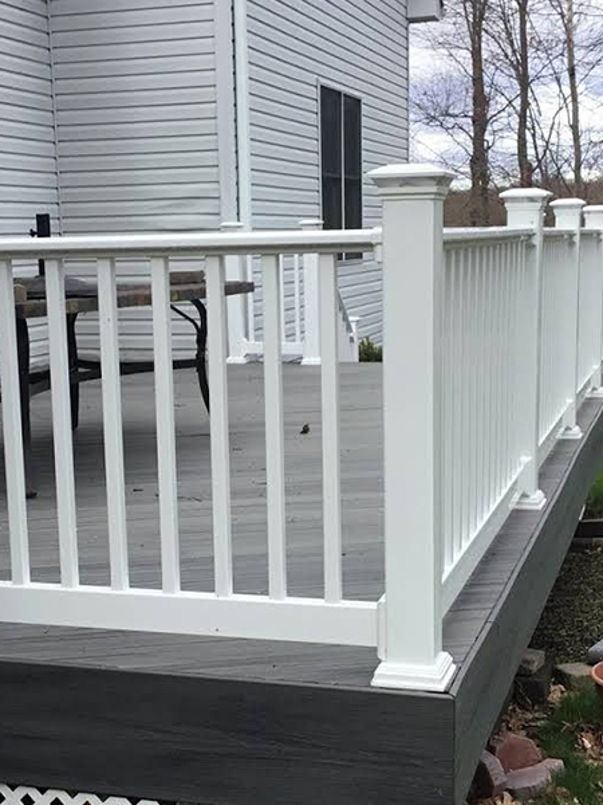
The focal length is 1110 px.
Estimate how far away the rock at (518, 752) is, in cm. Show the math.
Endpoints: (506, 732), (527, 767)
Real span ≈ 12.9 cm
Apparent span = √((527 - 506)² + (767 - 732)²) = 41 px
Distance from the camera = focal length · real span / apparent span = 1110 · 12.9 / 41 = 349.2 cm
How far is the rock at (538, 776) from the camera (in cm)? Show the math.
Endpoints: (505, 790), (564, 768)
Real span ≈ 19.2 cm
Apparent span = √((564 - 505)² + (790 - 768)²) = 63 px
Distance from the camera = focal length · real span / apparent span = 1110 · 19.2 / 63 = 338.3 cm
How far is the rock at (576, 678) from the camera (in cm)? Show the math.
Endpoints: (554, 676), (592, 676)
Real span ≈ 14.2 cm
Apparent span = 592 - 554 = 38 px
Distance from the camera = focal length · real span / apparent span = 1110 · 14.2 / 38 = 414.8 cm
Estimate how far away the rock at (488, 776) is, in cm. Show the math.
Endpoints: (486, 750), (475, 802)
Real span ≈ 15.7 cm
Apparent span = √((486 - 475)² + (802 - 750)²) = 53 px
Distance from the camera = focal length · real span / apparent span = 1110 · 15.7 / 53 = 328.8 cm
